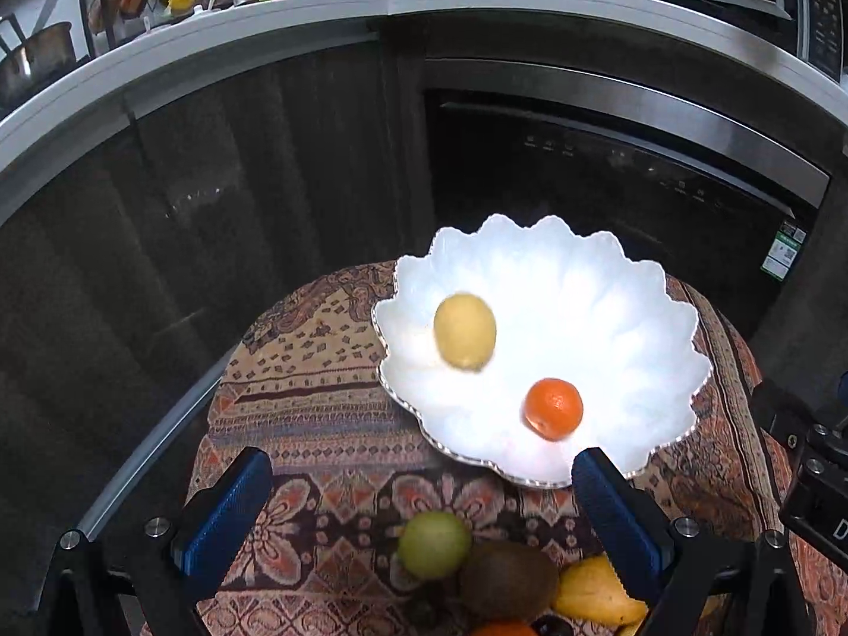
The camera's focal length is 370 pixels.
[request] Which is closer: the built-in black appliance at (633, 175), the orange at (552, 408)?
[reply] orange
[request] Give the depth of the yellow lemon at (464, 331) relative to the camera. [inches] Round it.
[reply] 11
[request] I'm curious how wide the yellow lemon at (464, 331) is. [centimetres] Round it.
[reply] 5
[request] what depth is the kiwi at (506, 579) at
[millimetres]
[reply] 173
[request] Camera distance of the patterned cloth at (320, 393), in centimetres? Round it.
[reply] 32
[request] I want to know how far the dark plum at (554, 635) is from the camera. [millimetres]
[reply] 163
